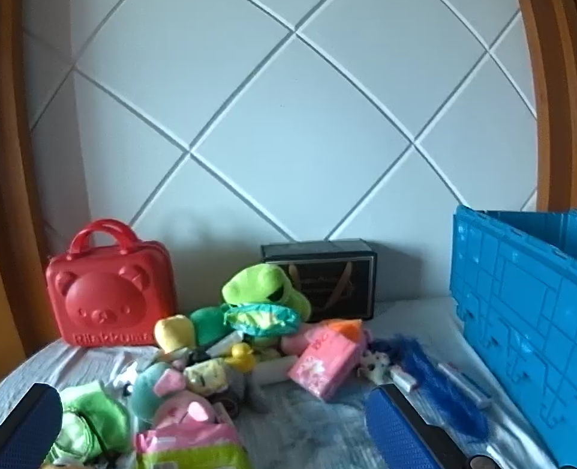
Q: From this vantage point, how far off is the spot at (x=117, y=164)? Roughly is fine.
A: Its depth is about 90 centimeters.
Q: The spot at (x=120, y=89) and the spot at (x=480, y=119): distance? Roughly is fine.
A: Just about 101 centimeters.
Q: Is a pink-green wipes pack in the frame?
A: Yes
Q: Work out how far the green frog plush at (x=265, y=292) is from the camera's viewpoint. Roughly is fine.
A: Close to 71 centimeters.
Q: What's the z-distance of the red bear-face case from the camera? Roughly is fine.
A: The depth is 73 centimeters.
Q: Camera-to-pink tissue pack at (x=325, y=361) range? Roughly is fine.
A: Somewhere near 62 centimeters.
